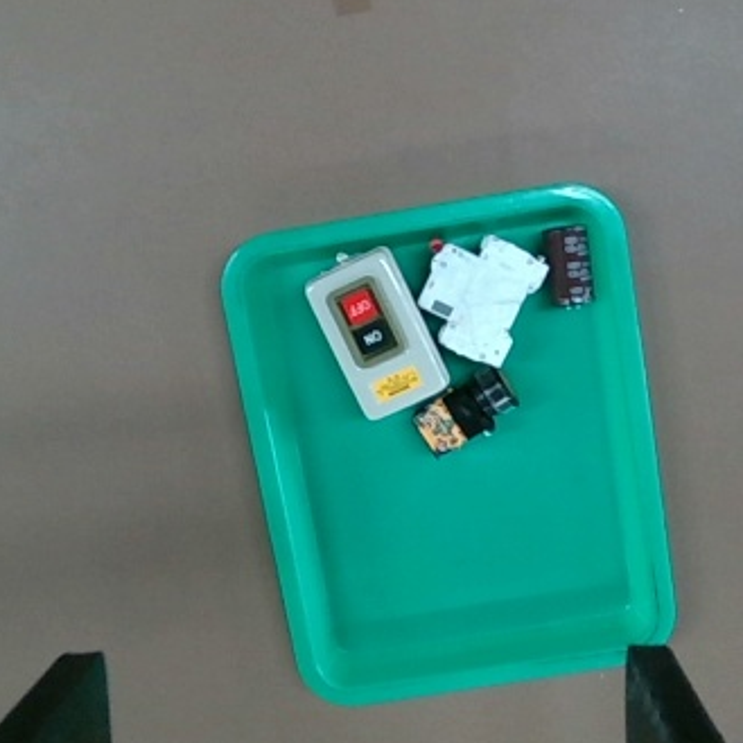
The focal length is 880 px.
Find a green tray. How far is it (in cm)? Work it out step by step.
Location: (507, 561)
Edge pixels: (414, 208), (493, 682)
Span in pixels = sqrt((493 - 414)**2 + (682 - 208)**2) = 481 px
Real span ~ 32.9 cm
Depth = focal length * real span / span in pixels = 880 * 32.9 / 481 = 60.2 cm
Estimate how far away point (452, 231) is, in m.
0.570
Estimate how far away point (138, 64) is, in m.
0.568
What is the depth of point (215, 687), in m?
0.637
